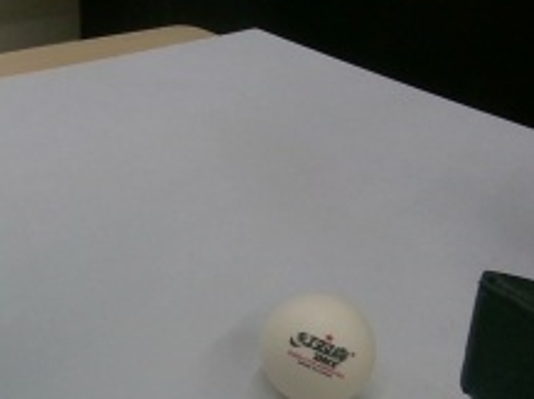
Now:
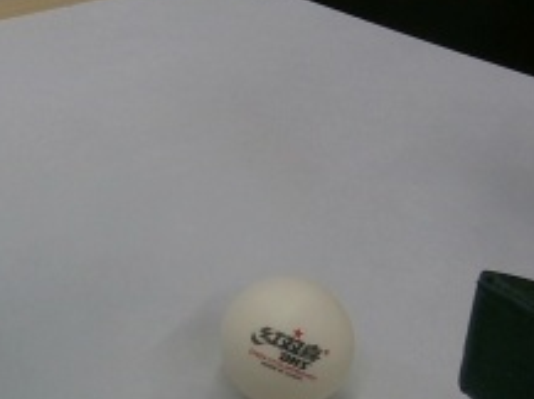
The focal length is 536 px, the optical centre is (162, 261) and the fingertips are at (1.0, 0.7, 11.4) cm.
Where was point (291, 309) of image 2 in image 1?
[323, 317]
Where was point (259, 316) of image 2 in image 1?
[296, 323]
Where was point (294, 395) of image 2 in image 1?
[325, 392]
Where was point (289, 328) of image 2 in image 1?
[321, 333]
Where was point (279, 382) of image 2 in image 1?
[312, 380]
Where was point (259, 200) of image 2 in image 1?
[288, 233]
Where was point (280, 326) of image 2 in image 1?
[314, 331]
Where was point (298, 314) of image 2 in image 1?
[329, 321]
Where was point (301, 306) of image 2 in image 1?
[332, 315]
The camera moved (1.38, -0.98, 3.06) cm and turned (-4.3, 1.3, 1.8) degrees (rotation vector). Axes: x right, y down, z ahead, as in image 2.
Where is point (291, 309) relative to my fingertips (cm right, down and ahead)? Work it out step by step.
In image 1: (323, 317)
Lens distortion: small
Corrected for the turn = (323, 317) rotated by (4.3, -1.3, -1.8) degrees = (310, 272)
Shift in y = 272 - 309 = -37 px
Pixels from centre = 272 - 261 = 11 px
Depth = (focal length * move down - pixels from centre * move ahead) / shift = (536 * (-0.98) - 11 * 3.06) / (-37) = (-525.28 - 33.66) / (-37) = -558.94 / (-37) = 15.1 cm
Right of the camera = (x - centre x) * depth / focal length = (291 - 162) * 15.1 / 536 = 3.6 cm
Down from the camera = (y - centre y) * depth / focal length = (309 - 261) * 15.1 / 536 = 1.4 cm
Offset = (right, down, depth) - fingertips = (3.6, 1.4, 15.1) - (1.0, 0.7, 11.4) = (2.6, 0.7, 3.7) cm
Would the fingertips close on that exact spot? no
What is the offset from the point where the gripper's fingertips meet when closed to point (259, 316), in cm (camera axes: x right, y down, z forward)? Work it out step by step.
In image 1: (296, 323)
Lens distortion: small
Corrected for the turn = (296, 323) rotated by (4.3, -1.3, -1.8) degrees = (284, 278)
Shift in y = 278 - 316 = -38 px
Pixels from centre = 278 - 261 = 17 px
Depth = (focal length * move down - pixels from centre * move ahead) / shift = (536 * (-0.98) - 17 * 3.06) / (-38) = (-525.28 - 52.02) / (-38) = -577.3 / (-38) = 15.2 cm
Right of the camera = (x - centre x) * depth / focal length = (259 - 162) * 15.2 / 536 = 2.8 cm
Down from the camera = (y - centre y) * depth / focal length = (316 - 261) * 15.2 / 536 = 1.6 cm
Offset = (right, down, depth) - fingertips = (2.8, 1.6, 15.2) - (1.0, 0.7, 11.4) = (1.8, 0.9, 3.8) cm
Would the fingertips close on that exact spot? no
